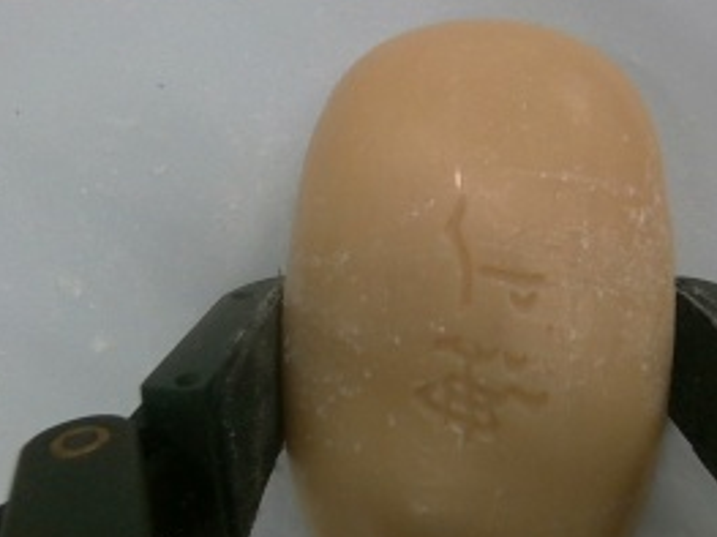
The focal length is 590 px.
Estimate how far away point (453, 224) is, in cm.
7.3
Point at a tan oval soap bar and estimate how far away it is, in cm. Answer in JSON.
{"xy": [478, 279], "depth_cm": 7.2}
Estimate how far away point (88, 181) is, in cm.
10.5
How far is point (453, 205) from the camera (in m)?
0.073
